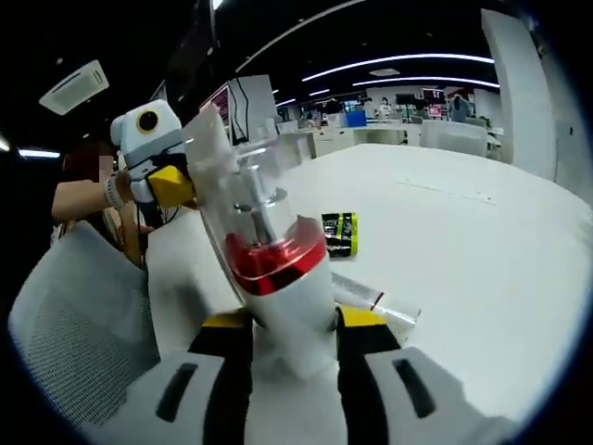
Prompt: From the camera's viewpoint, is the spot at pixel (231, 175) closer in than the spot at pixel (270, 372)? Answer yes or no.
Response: Yes

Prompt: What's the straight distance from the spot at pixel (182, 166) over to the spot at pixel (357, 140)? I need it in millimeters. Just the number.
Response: 2685

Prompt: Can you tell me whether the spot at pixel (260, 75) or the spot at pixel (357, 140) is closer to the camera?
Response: spot at pixel (357, 140)

